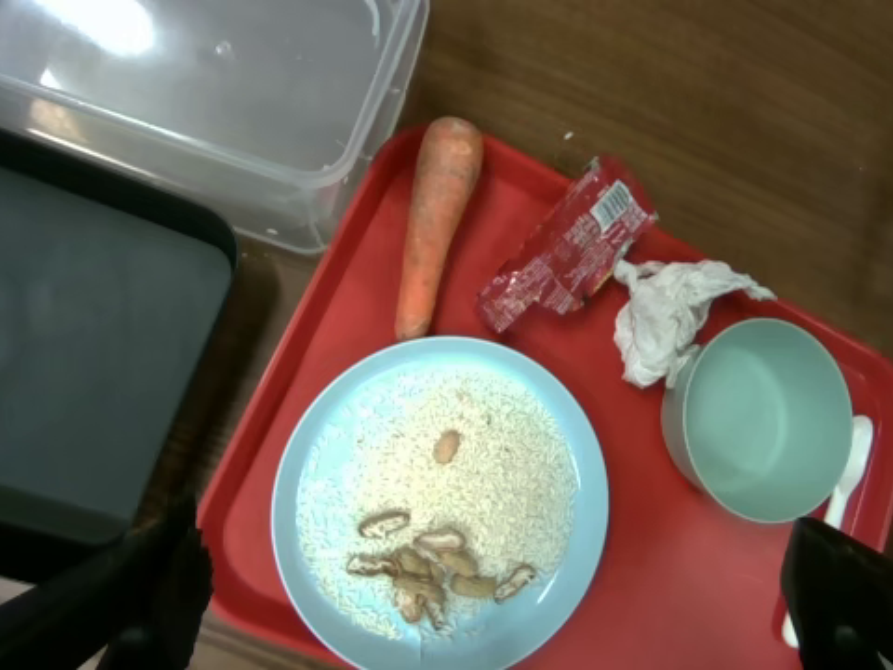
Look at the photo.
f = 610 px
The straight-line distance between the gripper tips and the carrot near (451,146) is 0.274 m.
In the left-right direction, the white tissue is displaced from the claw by 0.108 m to the right.
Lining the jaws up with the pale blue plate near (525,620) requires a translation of 0.017 m to the right and 0.222 m down.
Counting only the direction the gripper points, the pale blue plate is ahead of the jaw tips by 0.164 m.
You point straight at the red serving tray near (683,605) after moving 0.118 m to the right and 0.245 m down.
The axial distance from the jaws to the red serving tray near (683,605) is 0.194 m.
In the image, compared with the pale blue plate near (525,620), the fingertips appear higher.
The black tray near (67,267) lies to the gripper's left.
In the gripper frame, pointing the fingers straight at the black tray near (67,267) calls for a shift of 0.221 m to the left and 0.031 m down.
